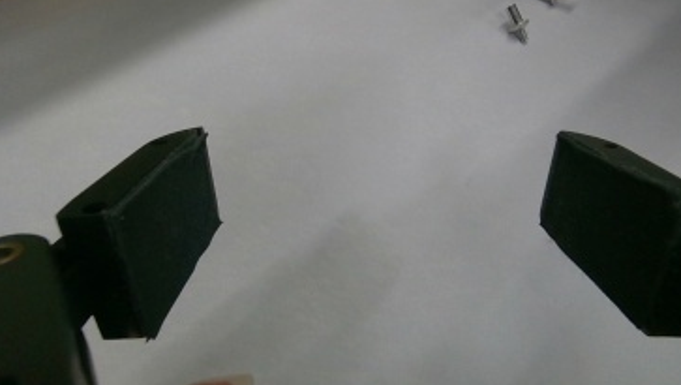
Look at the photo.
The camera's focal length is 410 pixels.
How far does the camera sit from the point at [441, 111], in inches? The distance between the lens and the point at [441, 111] is 6.5 in.
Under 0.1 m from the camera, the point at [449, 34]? no
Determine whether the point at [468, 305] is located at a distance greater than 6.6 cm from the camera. yes
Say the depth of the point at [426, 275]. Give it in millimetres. In this image, the depth of the point at [426, 275] is roughly 136 mm.
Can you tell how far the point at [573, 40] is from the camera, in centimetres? In this image, the depth of the point at [573, 40] is roughly 18.1 cm.
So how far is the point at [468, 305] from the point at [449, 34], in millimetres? The direct distance between the point at [468, 305] and the point at [449, 34] works out to 120 mm.
